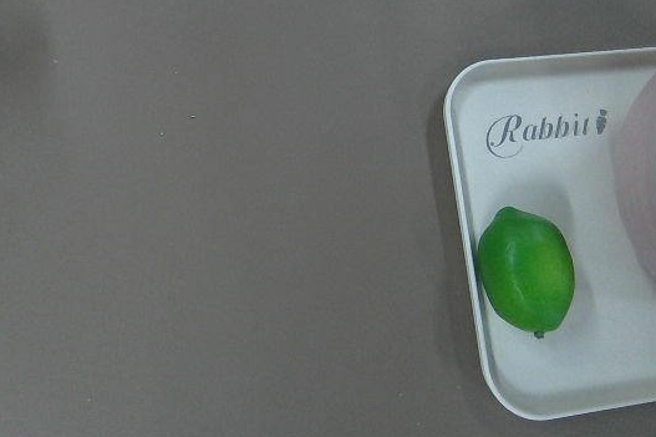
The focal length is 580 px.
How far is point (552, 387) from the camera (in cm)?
35.5
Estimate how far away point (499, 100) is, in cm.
37.7
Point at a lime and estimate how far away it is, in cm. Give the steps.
Location: (525, 272)
Edges: (502, 318), (550, 222)
Size in pixels = √((550 − 502)² + (318 − 222)²) = 107 px
Physical size ≈ 6.1 cm
Distance = focal length × physical size / size in pixels = 580 × 6.1 / 107 = 33.1 cm
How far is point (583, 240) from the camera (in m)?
0.370
